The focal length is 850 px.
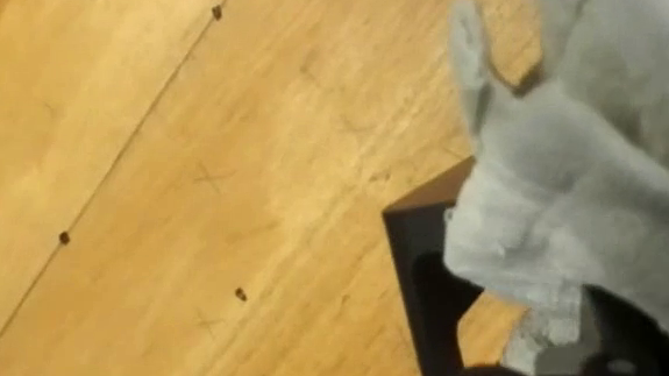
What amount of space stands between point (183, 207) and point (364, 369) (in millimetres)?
100

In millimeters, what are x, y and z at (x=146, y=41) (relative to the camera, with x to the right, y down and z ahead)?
(-73, -58, 357)

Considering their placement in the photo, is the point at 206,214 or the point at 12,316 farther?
the point at 12,316

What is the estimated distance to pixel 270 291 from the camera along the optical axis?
1.172 feet

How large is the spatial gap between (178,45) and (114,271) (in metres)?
0.105

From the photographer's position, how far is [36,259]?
405 mm

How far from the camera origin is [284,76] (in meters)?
0.334

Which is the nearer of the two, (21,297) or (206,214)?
(206,214)

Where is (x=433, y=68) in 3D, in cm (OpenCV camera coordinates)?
(3.6, -4.3, 30.8)

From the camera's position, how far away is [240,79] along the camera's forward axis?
34.2 centimetres

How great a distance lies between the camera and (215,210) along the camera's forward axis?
36.0 cm

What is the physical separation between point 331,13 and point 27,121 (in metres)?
0.150

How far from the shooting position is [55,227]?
15.61 inches

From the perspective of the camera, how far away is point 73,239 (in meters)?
0.393

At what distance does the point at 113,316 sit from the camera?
1.293ft

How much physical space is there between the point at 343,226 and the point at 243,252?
4.7 centimetres

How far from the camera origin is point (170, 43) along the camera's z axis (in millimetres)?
352

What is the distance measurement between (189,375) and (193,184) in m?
0.086

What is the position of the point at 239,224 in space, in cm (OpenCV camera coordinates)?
(-3.8, 1.5, 35.7)
